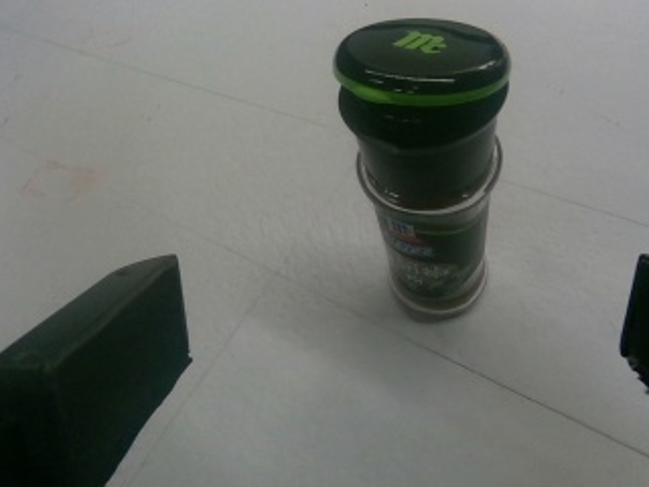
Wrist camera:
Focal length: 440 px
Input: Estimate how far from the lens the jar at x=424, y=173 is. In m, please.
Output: 0.111 meters.
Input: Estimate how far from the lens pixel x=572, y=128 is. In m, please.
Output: 0.214 meters.
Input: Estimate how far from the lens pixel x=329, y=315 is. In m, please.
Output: 0.195 meters.
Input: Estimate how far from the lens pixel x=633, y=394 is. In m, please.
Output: 0.148 meters.
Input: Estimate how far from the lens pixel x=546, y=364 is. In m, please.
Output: 0.161 meters.
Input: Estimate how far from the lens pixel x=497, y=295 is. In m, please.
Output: 0.180 meters.
